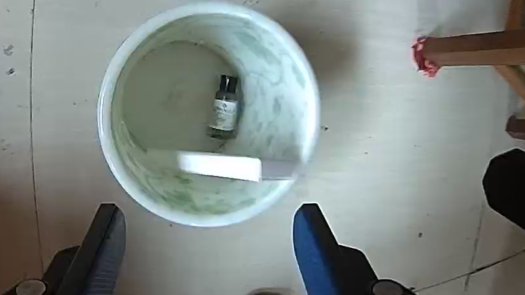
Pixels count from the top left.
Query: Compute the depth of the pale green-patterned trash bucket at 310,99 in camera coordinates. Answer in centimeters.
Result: Approximately 32.9 centimeters.
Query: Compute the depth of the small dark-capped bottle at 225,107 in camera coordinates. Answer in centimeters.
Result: Approximately 45.6 centimeters.
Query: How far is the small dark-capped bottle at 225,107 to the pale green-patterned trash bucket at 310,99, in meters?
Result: ~0.143 meters
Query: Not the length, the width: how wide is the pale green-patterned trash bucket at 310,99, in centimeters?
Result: Roughly 18.3 centimeters.
